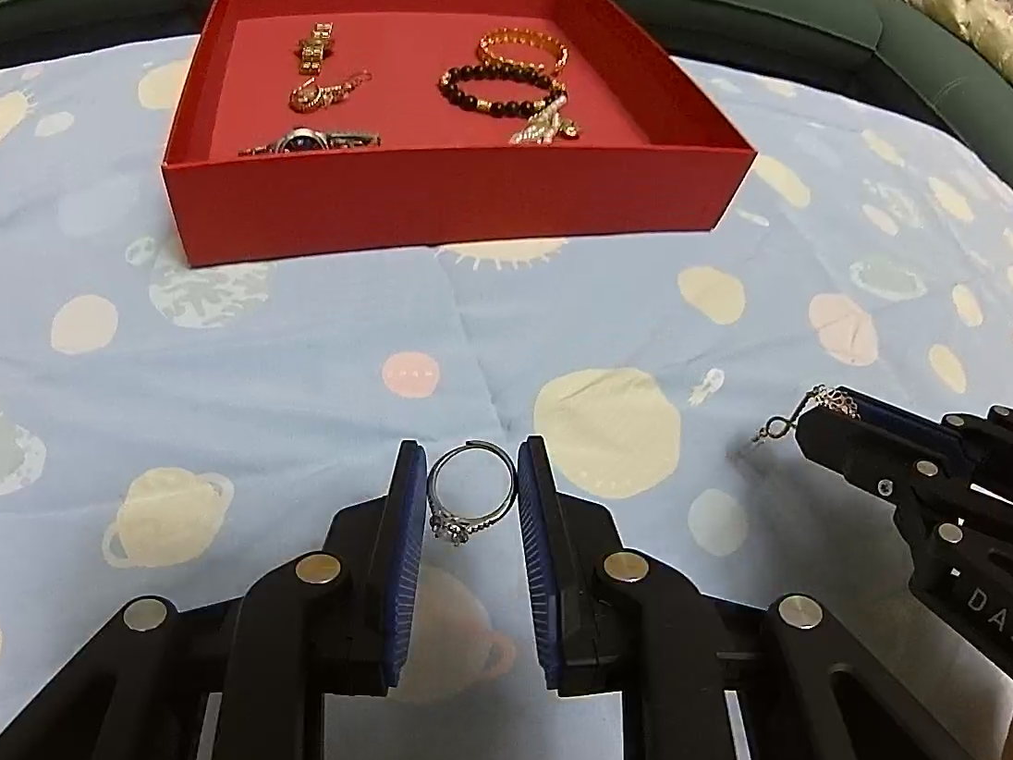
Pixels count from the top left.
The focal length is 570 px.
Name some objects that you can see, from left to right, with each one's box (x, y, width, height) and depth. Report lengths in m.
1. silver wristwatch: [238, 127, 143, 28]; 0.225 m
2. black bead bracelet: [438, 62, 129, 56]; 0.291 m

